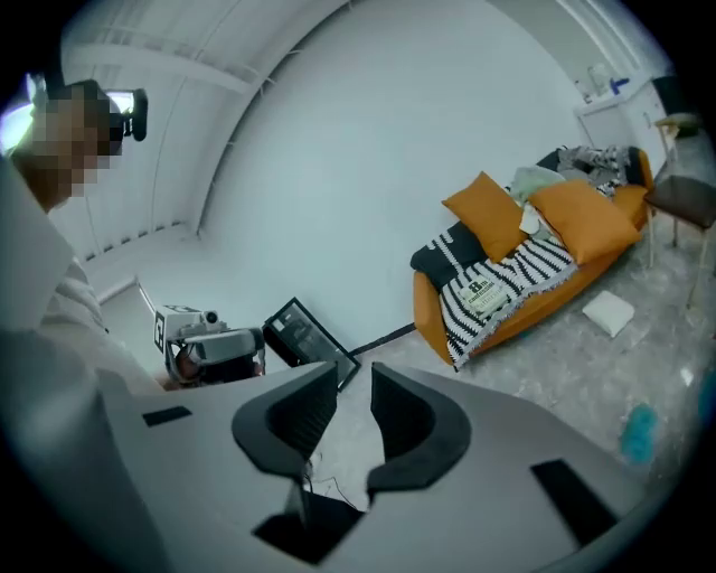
What distance is there between the book located at column 483, row 293 and point column 291, row 132? Tell me briefly.
=> I get 187.4 centimeters.
Could you work out the distance between point column 476, row 240 and point column 426, row 288? Tell me briefly.
=> They're about 48.2 centimeters apart.
Report the depth value at the book located at column 483, row 293. Tell me briefly.
=> About 73.0 centimeters.
Point column 272, row 247 or point column 476, row 240: which one is nearer the camera? Tell me briefly.
=> It's point column 476, row 240.
the depth at point column 338, row 276? Tell me briefly.
=> Point column 338, row 276 sits about 154.1 centimeters away.
What's the depth to point column 445, row 281? Tell me briefly.
=> 115.0 centimeters or so.
How far off is point column 291, row 132 from whoever took this picture? Tell me briefly.
=> Around 113.4 centimeters.
Depth of point column 426, row 288 from the viewer? Tell me briefly.
=> Roughly 103.1 centimeters.
